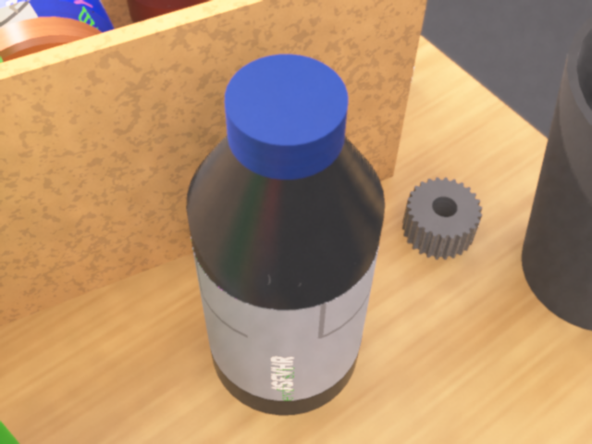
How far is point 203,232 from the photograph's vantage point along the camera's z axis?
0.213m

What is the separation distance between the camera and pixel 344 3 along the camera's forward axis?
25.2 cm

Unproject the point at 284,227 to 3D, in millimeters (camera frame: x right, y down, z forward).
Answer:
(-3, 1, 200)

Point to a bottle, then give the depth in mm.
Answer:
[285, 237], 202 mm

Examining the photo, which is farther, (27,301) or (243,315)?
(27,301)

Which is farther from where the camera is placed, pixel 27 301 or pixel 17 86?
pixel 27 301

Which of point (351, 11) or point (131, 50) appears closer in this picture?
point (131, 50)

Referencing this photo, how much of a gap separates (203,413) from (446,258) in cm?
11.7

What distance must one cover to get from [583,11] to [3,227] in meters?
1.656

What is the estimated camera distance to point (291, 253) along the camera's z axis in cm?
20.4

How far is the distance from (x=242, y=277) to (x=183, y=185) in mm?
88

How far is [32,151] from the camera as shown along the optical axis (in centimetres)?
24.2

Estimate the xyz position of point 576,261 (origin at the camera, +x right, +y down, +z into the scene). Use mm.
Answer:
(98, 14, 275)

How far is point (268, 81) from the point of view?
192 mm

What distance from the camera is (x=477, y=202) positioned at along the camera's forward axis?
323 millimetres

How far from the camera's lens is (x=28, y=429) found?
0.928 feet

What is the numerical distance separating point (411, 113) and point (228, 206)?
0.620ft

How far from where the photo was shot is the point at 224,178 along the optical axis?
20.4 centimetres
